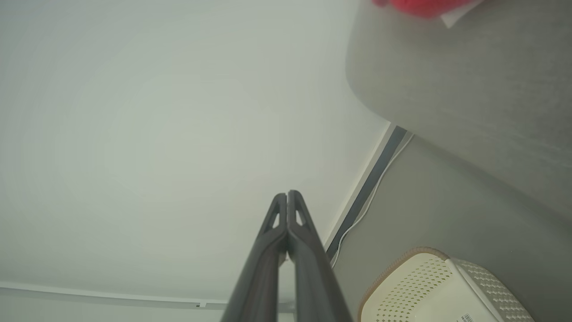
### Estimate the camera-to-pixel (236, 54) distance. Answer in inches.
19.6

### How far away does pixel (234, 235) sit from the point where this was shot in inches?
30.0

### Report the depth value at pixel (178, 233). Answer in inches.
28.2

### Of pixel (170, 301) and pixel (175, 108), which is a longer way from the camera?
pixel (170, 301)

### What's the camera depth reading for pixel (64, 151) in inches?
20.8

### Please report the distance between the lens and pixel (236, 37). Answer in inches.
19.0

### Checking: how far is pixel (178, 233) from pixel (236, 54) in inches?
22.7

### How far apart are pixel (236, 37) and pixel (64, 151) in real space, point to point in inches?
20.0

